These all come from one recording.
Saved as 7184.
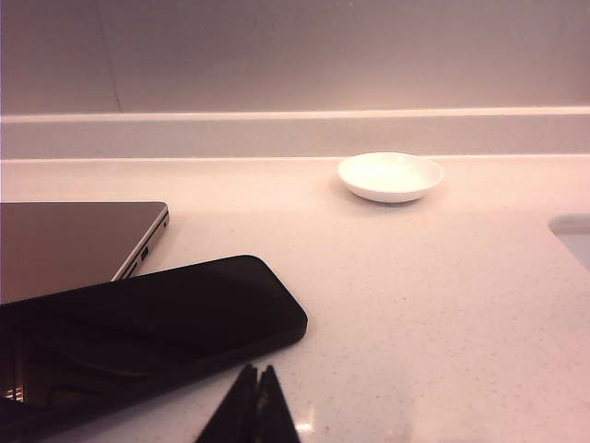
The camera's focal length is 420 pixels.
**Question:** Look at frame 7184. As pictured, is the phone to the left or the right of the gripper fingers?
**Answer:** left

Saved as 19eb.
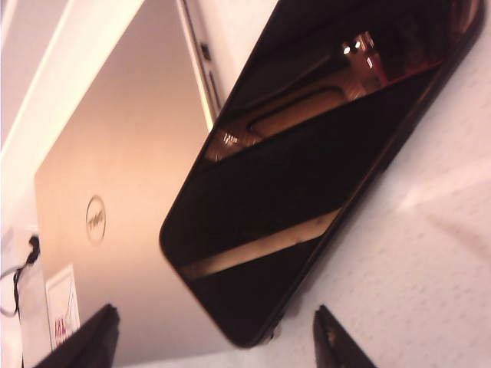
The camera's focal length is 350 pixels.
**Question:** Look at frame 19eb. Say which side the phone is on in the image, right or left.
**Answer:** right

